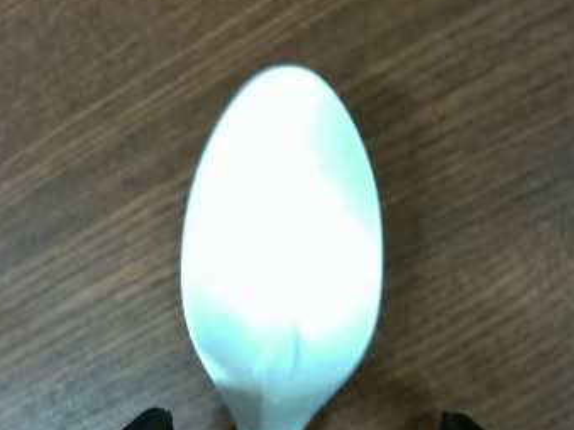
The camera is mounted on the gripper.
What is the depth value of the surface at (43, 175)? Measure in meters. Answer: 0.127 meters
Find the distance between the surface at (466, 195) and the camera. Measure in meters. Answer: 0.105 meters
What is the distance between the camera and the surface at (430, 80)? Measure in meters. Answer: 0.111 meters
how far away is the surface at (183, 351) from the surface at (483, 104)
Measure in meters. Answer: 0.078 meters
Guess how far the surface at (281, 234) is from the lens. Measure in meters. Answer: 0.100 meters
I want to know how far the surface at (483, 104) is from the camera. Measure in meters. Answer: 0.108 meters
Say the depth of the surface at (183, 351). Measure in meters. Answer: 0.112 meters
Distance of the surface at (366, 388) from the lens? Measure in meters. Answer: 0.102 meters
